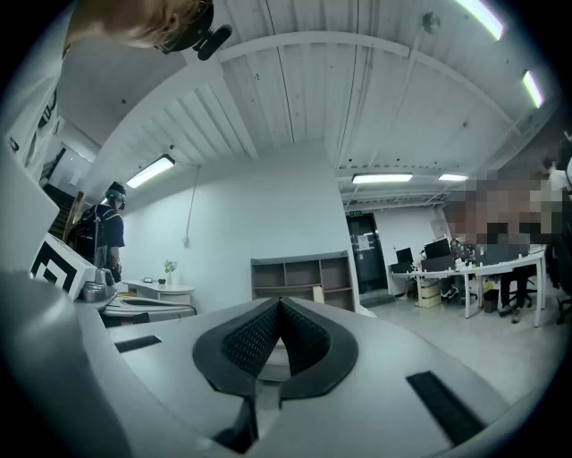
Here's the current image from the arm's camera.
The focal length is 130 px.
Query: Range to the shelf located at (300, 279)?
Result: Roughly 1199 mm.
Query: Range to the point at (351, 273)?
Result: Roughly 1051 mm.
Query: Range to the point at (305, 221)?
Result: Roughly 1350 mm.
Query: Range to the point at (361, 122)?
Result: Roughly 1359 mm.
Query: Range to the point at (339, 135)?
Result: Roughly 1581 mm.
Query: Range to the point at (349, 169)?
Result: Roughly 2247 mm.
